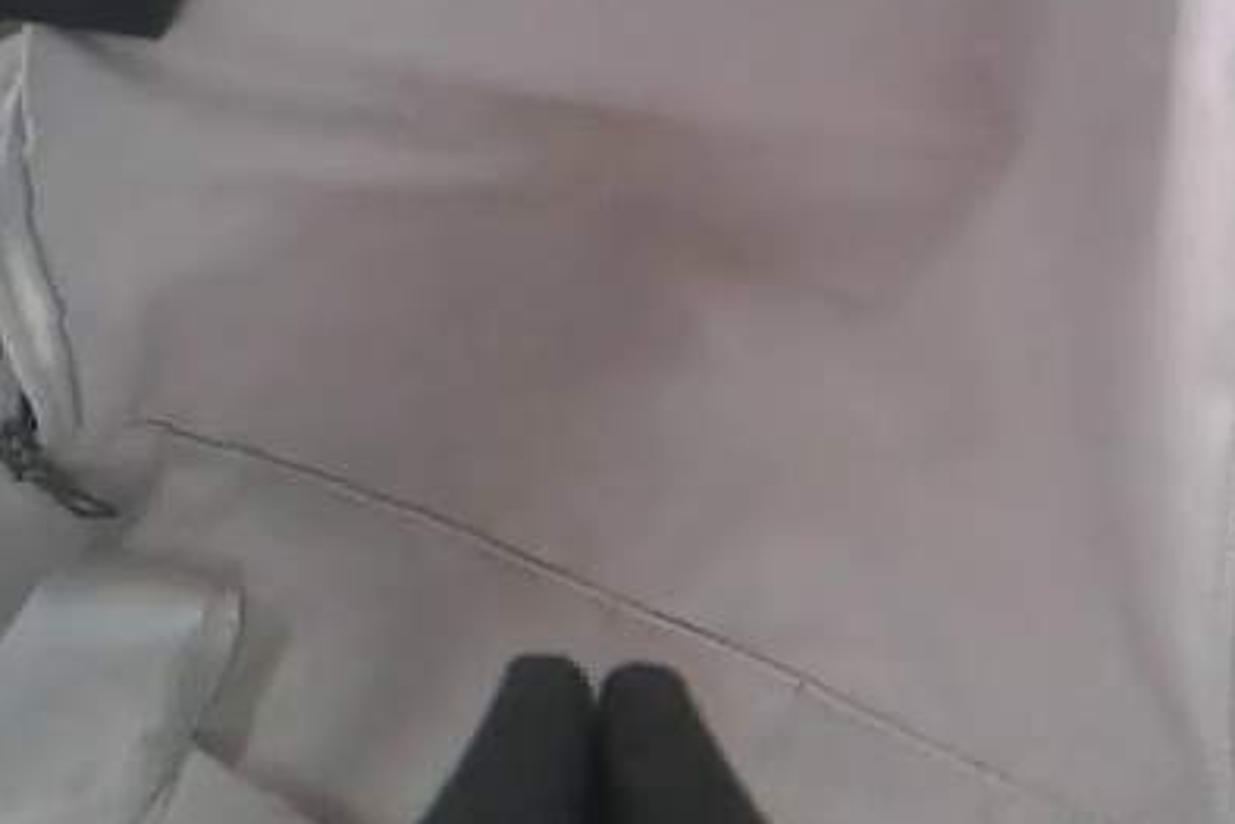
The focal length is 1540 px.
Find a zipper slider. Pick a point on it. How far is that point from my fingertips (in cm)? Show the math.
Where the fingertips would meet: pixel (586, 778), depth ≈ 12.0 cm
Zipper slider: pixel (23, 458), depth ≈ 35.0 cm
Ahead = object depth - fingertip depth = 35.0 - 12.0 = 23.0 cm
Right of the fingertips ≈ -12.8 cm
Down from the fingertips ≈ -1.2 cm
Straight-line distance = √(ahead² + right² + down²) = √(23.0² + (-12.8)² + (-1.2)²) = 26.3 cm
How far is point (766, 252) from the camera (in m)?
0.33
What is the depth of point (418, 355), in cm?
35.6
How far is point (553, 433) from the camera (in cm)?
34.9
